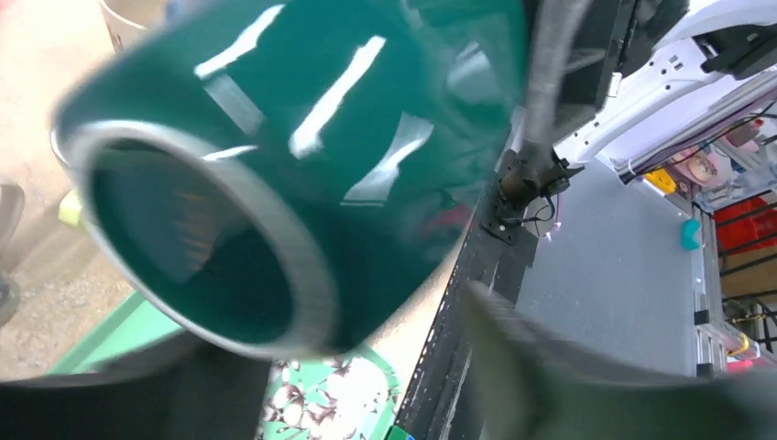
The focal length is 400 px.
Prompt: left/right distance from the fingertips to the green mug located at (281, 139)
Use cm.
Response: Left: 1.0cm.

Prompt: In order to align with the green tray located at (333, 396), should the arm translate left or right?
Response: Left.

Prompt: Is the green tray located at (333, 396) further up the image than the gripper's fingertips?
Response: No.

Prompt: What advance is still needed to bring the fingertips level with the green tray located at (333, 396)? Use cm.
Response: About 7.0cm.

